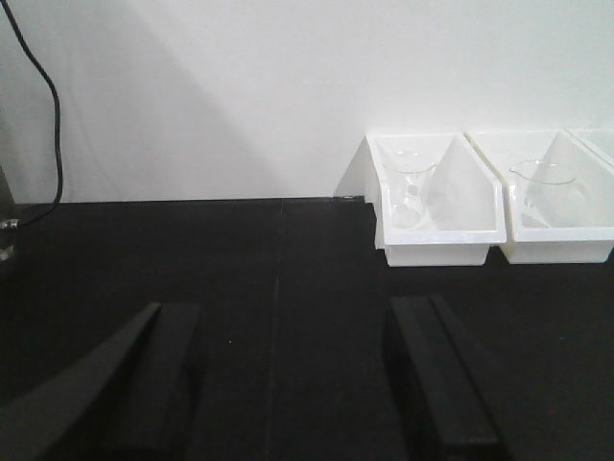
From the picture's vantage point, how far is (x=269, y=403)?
1.511 ft

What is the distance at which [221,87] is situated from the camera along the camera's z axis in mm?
725

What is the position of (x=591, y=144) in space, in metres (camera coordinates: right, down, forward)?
(0.435, -0.094, 0.703)

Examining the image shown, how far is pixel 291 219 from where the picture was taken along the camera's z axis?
0.75 m

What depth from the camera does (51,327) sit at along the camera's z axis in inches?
21.97

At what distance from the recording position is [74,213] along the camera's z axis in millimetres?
789

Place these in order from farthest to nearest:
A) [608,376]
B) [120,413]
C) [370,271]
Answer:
[370,271]
[608,376]
[120,413]

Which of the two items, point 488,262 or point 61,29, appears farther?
point 61,29

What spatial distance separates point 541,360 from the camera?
0.50 meters

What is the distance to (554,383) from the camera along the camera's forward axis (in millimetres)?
472

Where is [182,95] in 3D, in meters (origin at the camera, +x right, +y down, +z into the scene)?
(-0.174, -0.174, 0.731)

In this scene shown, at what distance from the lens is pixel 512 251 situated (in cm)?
62.6

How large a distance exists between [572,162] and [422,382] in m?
0.73

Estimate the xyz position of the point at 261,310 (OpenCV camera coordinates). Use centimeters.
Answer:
(-4.2, 12.4, 57.5)

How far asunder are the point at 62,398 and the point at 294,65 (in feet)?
2.23

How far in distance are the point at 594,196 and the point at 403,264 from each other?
27.3 cm

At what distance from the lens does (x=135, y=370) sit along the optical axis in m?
0.09

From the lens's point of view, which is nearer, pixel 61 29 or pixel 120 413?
pixel 120 413

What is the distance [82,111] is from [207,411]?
1.676 ft

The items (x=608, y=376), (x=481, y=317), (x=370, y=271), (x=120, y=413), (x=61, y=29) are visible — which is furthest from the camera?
(x=61, y=29)

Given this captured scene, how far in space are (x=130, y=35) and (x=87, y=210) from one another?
0.30 m

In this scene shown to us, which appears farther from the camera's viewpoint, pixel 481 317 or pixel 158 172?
pixel 158 172

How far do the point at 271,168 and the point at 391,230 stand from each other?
0.27 meters
